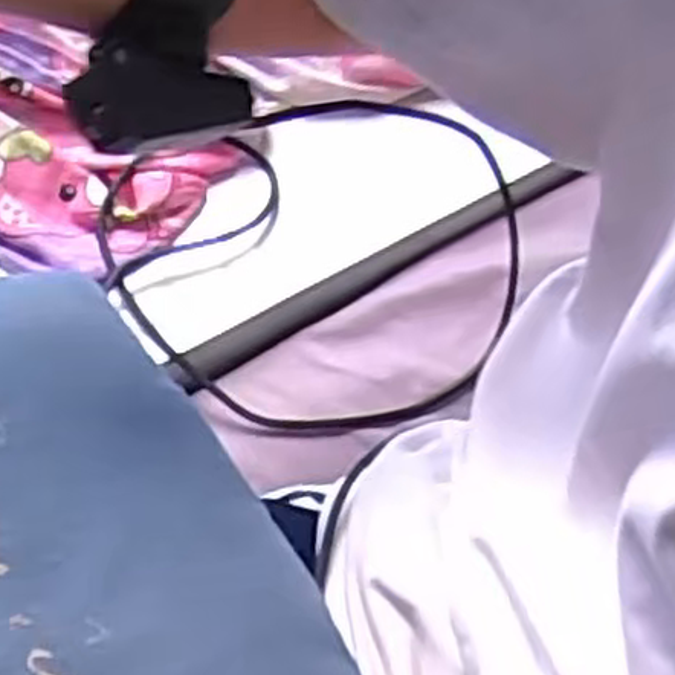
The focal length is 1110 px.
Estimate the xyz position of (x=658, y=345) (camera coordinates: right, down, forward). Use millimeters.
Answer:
(87, 2, 302)

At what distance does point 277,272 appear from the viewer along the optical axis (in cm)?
75.9

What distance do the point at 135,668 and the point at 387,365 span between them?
0.294m

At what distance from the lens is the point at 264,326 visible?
2.033 feet

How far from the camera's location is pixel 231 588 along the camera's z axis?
0.398m

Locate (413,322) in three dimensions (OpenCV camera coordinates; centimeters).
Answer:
(4.3, -0.9, 63.8)

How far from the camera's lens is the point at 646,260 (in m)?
0.404

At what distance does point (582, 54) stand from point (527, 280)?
0.309m

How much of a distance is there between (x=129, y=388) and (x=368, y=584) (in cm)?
12.7

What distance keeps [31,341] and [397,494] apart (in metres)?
0.170

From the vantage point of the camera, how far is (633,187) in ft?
1.275

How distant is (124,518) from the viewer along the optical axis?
39.9 cm

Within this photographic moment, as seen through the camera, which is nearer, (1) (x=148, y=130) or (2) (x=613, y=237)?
(1) (x=148, y=130)

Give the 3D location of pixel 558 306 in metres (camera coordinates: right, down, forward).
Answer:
(0.097, -0.014, 0.490)

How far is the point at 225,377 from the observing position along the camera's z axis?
2.021ft

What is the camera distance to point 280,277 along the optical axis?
765mm

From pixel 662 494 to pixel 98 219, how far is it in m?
0.403

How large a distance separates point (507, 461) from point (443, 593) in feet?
0.191

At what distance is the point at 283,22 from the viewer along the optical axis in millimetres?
420
